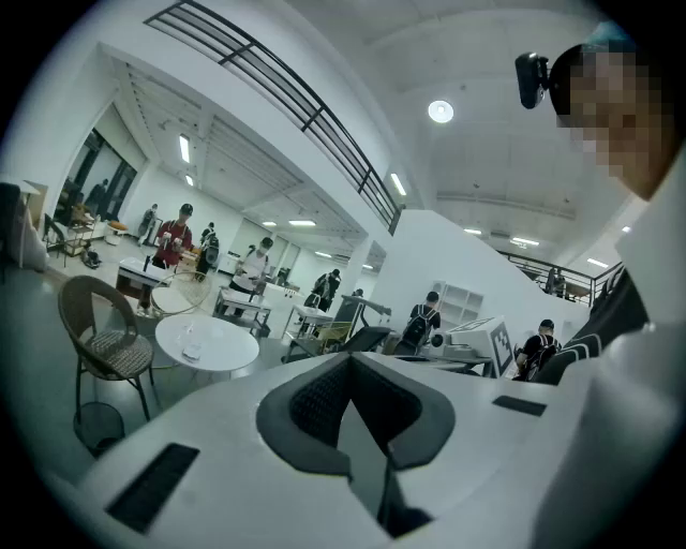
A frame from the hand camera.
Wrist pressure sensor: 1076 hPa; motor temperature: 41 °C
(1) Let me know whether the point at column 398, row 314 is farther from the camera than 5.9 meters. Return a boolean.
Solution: false
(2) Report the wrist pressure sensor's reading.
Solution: The wrist pressure sensor reads 1076 hPa.
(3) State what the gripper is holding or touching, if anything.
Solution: The gripper doesn't appear to be holding or touching anything.
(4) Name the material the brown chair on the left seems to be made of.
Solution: Woven wicker or rattan
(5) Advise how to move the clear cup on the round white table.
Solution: Keep it upright and grip gently
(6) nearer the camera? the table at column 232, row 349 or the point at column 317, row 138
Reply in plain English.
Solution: In the depth comparison of the table at column 232, row 349 and the point at column 317, row 138, the closer one is the table at column 232, row 349.
